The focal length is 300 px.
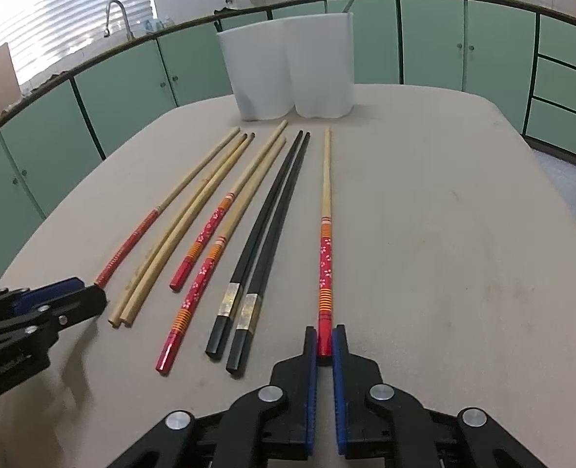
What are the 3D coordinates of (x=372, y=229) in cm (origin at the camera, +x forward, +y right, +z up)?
(16.8, 4.8, 0.3)

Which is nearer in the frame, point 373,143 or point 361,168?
point 361,168

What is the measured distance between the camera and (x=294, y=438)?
0.058 m

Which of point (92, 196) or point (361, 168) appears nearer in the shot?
point (361, 168)

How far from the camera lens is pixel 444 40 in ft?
3.763

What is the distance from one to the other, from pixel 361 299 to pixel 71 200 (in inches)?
15.55

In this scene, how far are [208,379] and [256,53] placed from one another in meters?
0.315

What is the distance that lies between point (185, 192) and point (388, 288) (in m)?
0.191

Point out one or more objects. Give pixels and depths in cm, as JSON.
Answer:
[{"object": "white two-part holder", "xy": [290, 68], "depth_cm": 30.1}]

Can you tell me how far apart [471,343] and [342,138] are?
0.218m

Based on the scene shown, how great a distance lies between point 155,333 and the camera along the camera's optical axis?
0.467 ft

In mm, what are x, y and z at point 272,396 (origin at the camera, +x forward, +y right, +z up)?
(72, -5, -43)

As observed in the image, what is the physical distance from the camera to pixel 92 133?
121.1cm

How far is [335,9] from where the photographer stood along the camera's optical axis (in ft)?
4.666

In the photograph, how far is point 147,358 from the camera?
131 mm

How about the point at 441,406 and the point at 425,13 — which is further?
the point at 425,13

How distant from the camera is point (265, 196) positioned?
21.7cm

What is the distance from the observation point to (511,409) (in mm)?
76
